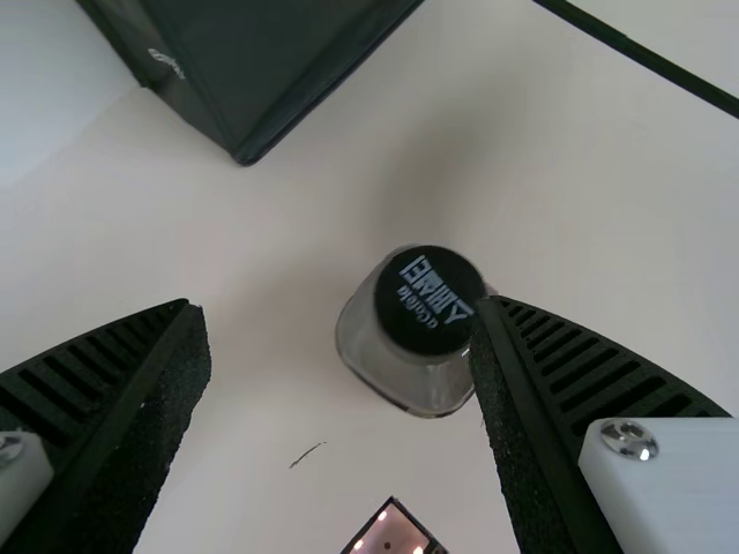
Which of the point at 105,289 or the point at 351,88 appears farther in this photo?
the point at 351,88

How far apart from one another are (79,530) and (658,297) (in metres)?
0.345

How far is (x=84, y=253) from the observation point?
0.338 meters

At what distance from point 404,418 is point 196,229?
0.205 meters

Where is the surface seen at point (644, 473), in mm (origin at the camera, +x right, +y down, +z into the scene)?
(37, 28, 61)

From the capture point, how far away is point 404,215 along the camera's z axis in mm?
336

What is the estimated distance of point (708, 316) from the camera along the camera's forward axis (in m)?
0.304

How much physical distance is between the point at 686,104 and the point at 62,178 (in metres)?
0.500

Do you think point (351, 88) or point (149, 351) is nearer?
point (149, 351)

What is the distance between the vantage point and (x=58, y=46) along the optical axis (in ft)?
1.062

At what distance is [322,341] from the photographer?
0.311 meters

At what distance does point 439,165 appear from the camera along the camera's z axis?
346 mm

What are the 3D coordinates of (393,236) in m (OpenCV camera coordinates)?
(0.017, -0.025, 0.331)

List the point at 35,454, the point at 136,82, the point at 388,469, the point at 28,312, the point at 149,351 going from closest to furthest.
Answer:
1. the point at 35,454
2. the point at 149,351
3. the point at 388,469
4. the point at 28,312
5. the point at 136,82

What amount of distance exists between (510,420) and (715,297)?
306 mm

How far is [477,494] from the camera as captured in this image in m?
0.278

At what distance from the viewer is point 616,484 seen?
60mm
